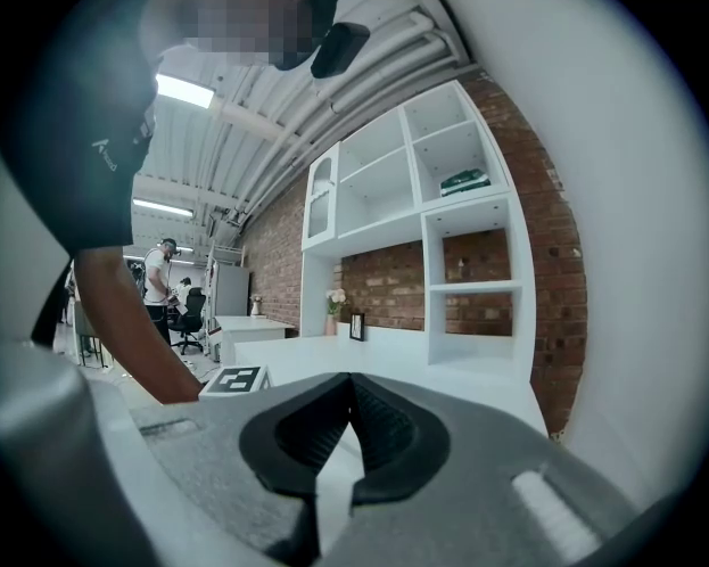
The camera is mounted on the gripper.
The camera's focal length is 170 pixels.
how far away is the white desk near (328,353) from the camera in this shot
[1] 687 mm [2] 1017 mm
1
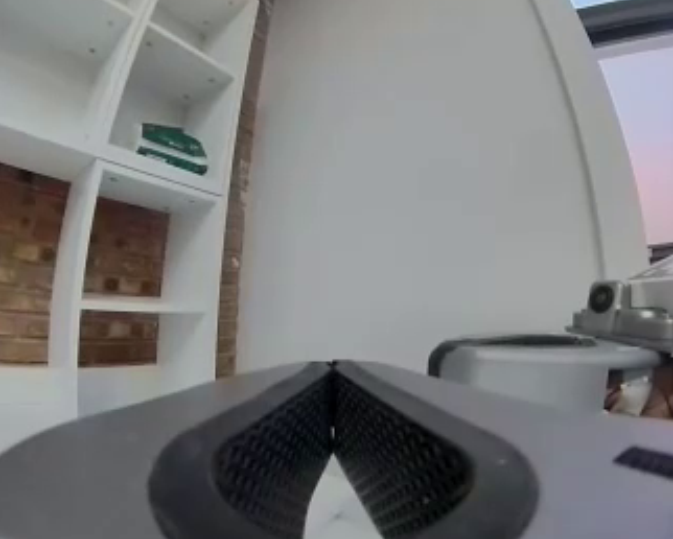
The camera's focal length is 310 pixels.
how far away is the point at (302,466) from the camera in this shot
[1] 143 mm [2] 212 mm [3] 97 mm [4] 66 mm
3
